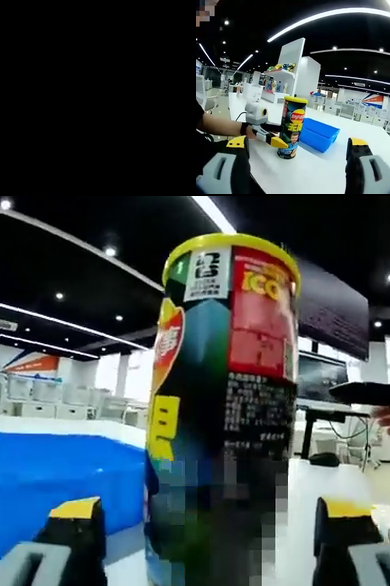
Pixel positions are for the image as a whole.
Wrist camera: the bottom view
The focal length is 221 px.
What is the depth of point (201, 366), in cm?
7.4
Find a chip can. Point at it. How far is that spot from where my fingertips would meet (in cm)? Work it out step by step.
Where the fingertips would meet: pixel (205, 480), depth ≈ 12.4 cm
Chip can: pixel (219, 444), depth ≈ 7.2 cm
Ahead = object depth − fingertip depth = 7.2 − 12.4 = -5.2 cm
Right of the fingertips ≈ 0.6 cm
Down from the fingertips ≈ -3.4 cm
Straight-line distance = √(ahead² + right² + down²) = √((-5.2)² + 0.6² + (-3.4)²) = 6.2 cm
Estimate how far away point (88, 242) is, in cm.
198.8
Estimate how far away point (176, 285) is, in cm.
8.2
